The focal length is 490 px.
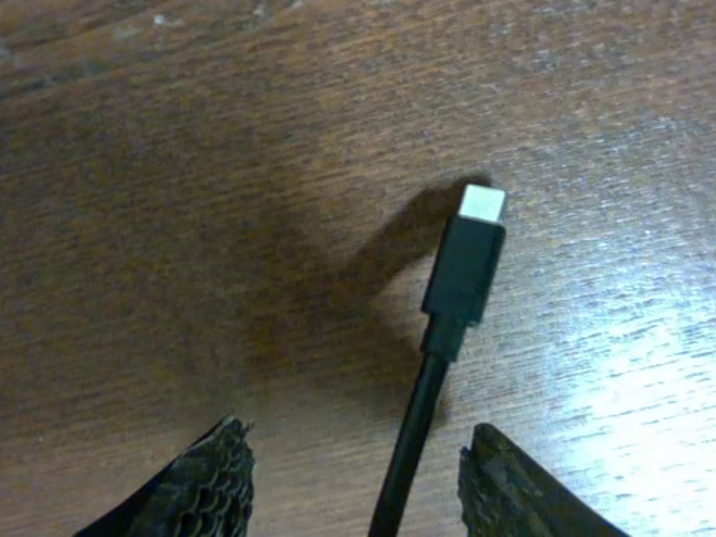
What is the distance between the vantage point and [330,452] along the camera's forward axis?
11.0 cm

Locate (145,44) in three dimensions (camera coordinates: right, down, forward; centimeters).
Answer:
(-3.8, -4.0, 8.7)

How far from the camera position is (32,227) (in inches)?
3.77

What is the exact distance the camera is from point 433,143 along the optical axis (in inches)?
3.61

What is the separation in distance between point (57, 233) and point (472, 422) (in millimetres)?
96

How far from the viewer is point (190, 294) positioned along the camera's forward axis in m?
0.100

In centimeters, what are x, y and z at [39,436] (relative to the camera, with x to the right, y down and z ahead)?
(-7.2, 3.8, 10.9)

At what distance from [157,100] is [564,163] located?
0.255 ft

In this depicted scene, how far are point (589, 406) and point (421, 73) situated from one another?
3.14 inches

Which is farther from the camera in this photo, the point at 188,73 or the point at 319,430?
the point at 319,430

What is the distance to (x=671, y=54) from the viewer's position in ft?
0.286

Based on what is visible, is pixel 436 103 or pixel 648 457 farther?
pixel 648 457

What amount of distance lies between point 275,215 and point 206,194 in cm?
1.4

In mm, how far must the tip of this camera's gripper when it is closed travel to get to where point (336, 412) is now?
14

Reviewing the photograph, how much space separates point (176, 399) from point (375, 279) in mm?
51

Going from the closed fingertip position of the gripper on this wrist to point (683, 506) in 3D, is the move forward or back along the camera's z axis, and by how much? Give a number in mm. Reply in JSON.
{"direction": "forward", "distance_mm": 20}

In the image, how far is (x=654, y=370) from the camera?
0.343 feet

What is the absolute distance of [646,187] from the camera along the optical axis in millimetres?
94

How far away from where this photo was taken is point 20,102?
89mm

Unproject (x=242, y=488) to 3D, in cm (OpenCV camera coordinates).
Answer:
(-2.3, 4.3, 9.4)

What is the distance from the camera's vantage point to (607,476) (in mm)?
112

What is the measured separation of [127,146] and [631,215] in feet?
0.325

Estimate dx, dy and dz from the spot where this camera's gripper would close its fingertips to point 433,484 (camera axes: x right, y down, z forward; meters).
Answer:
(0.017, 0.016, 0.017)

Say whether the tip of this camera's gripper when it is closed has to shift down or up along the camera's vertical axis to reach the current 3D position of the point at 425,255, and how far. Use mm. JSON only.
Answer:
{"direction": "up", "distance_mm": 37}
